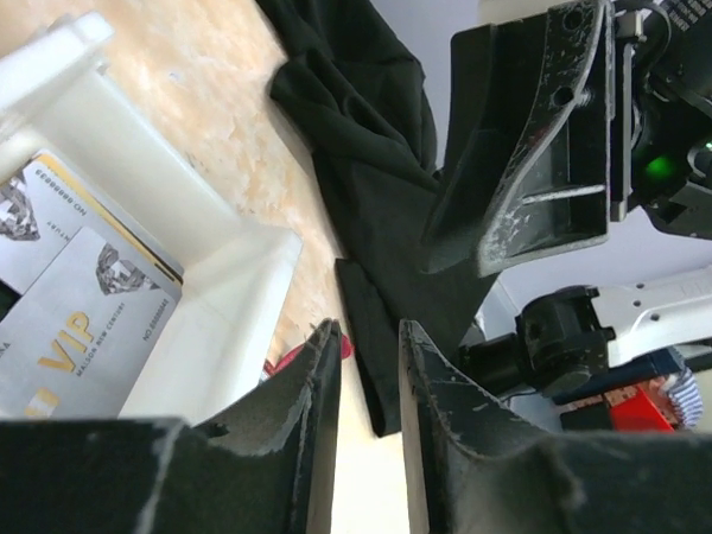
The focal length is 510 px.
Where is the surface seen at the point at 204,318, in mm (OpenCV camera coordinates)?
(-66, 23, 226)

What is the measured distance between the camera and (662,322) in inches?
17.84

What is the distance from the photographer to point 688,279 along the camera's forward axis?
46.2 cm

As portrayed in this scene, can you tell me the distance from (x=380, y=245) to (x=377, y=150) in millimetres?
82

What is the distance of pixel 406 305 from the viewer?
45.1cm

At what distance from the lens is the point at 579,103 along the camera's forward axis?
0.690ft

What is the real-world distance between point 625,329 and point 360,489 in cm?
28.7

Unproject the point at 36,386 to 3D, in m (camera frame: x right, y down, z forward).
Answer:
(-0.112, 0.042, 0.181)

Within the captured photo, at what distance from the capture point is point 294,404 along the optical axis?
8.8 centimetres

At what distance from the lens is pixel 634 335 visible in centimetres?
46.1

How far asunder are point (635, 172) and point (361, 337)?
21.9 cm

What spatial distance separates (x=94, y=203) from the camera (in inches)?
9.25

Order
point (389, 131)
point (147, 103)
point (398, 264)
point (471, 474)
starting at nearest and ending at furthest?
point (471, 474) → point (147, 103) → point (398, 264) → point (389, 131)

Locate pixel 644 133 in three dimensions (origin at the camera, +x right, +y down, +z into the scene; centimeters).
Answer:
(16.3, -7.5, 28.3)

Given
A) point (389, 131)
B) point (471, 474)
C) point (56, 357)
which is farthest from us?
point (389, 131)

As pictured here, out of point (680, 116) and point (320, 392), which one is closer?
point (320, 392)

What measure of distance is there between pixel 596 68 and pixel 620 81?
0.066ft

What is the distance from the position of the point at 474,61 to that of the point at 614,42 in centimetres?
5.9

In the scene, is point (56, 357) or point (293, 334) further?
point (293, 334)

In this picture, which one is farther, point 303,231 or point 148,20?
point 303,231

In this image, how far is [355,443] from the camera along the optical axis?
0.35 meters

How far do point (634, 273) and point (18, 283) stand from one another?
2.657 feet

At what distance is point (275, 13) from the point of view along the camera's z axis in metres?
0.49
